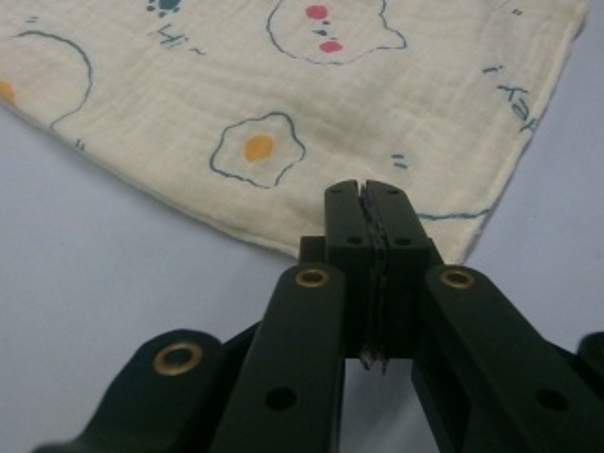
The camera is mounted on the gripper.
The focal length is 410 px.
1. Tell me how far into the scene the cloth near (312, 85) sits, measured from the camera.
Its depth is about 13.3 centimetres.
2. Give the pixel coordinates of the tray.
No tray in view, so I can't say.
